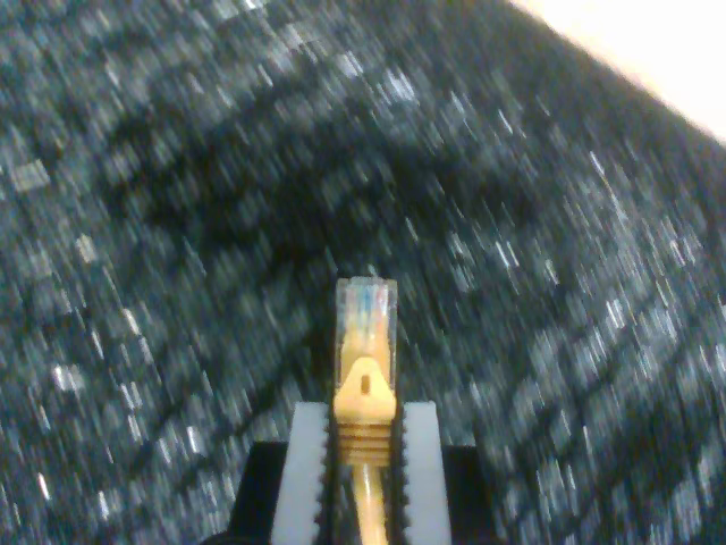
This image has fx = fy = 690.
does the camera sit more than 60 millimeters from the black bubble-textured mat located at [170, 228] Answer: yes
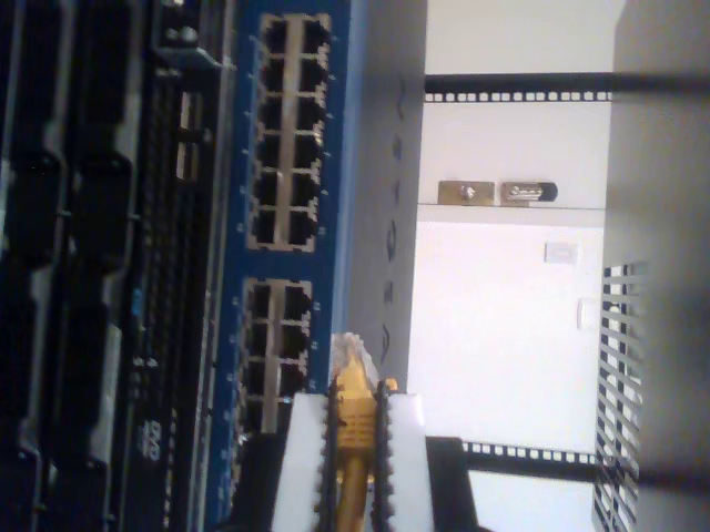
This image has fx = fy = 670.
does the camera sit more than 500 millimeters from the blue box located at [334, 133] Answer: no
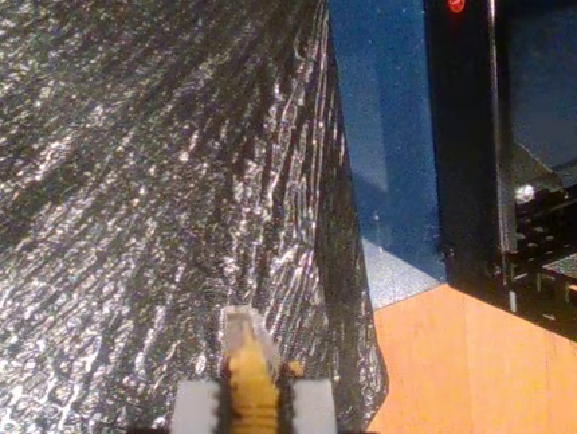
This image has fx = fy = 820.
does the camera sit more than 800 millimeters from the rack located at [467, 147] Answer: no
